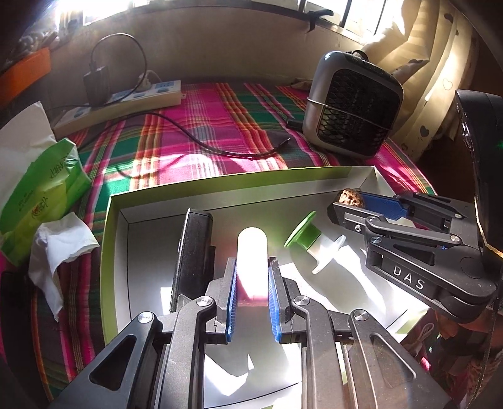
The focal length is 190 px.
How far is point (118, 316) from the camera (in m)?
0.080
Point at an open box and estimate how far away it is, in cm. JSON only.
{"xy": [108, 232], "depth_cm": 9.6}
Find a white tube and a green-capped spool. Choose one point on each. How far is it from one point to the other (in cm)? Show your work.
White tube: pixel (252, 261), depth: about 10.8 cm
Green-capped spool: pixel (310, 243), depth: about 12.2 cm
Difference across the image: about 3.8 cm
Depth difference = 12.2 - 10.8 = 1.4 cm
Straight-line distance = sqrt(difference across the image^2 + depth difference^2) = sqrt(3.8^2 + 1.4^2) = 4.0 cm
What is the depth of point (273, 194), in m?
0.161
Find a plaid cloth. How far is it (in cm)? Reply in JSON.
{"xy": [219, 125], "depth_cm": 23.4}
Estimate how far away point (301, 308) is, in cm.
7.2
